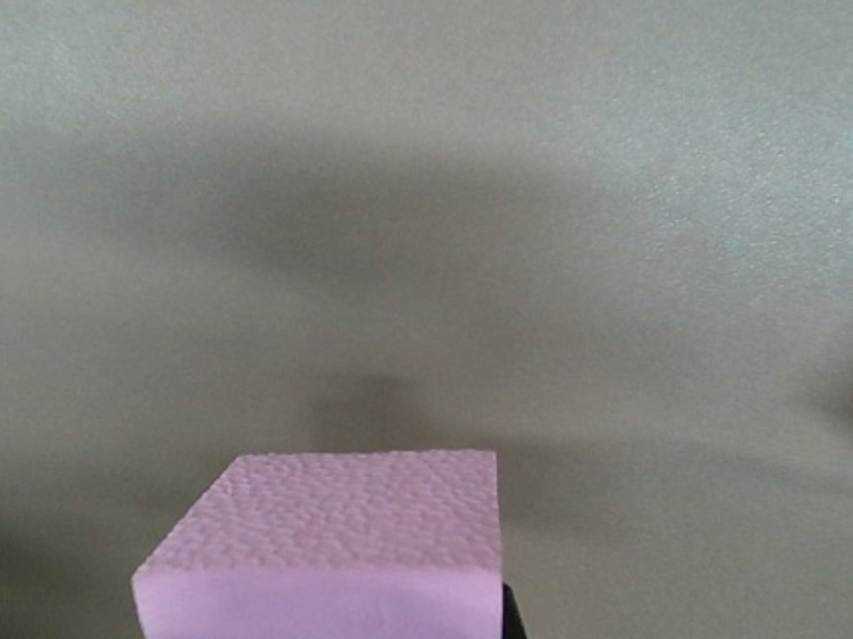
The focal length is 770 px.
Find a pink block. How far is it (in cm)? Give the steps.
Position in the image: (319, 604)
Edges: (144, 637), (498, 628)
Apparent size = sqrt((498 - 144)**2 + (637 - 628)**2) = 354 px
Physical size ~ 5.7 cm
Distance = focal length * physical size / apparent size = 770 * 5.7 / 354 = 12.4 cm
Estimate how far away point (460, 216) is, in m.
0.23
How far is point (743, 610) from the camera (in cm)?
23.3
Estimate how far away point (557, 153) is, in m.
0.22
